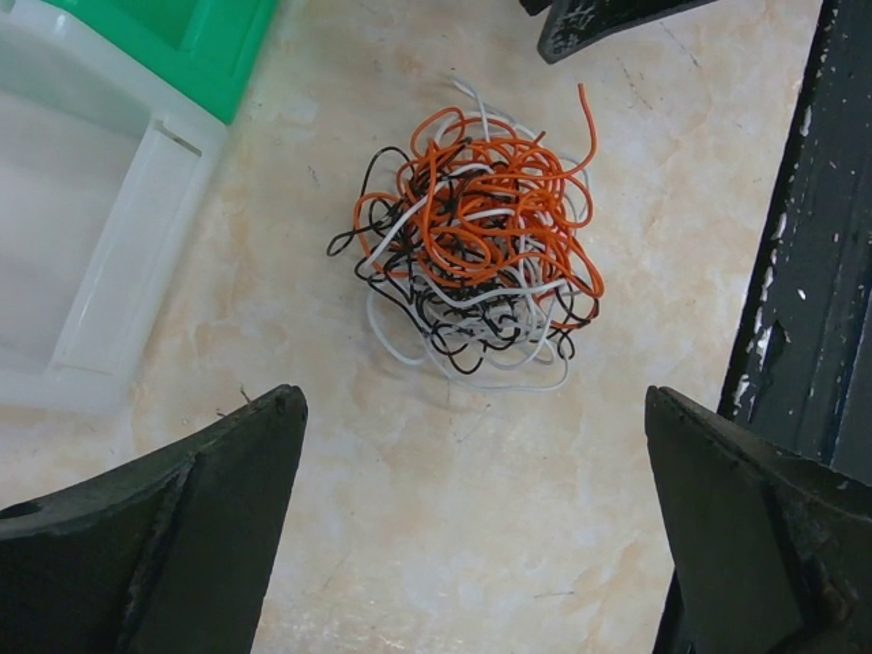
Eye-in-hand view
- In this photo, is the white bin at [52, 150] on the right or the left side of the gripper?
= left
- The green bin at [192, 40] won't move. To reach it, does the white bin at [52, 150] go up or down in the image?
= up
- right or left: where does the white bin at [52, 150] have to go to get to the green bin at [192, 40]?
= right
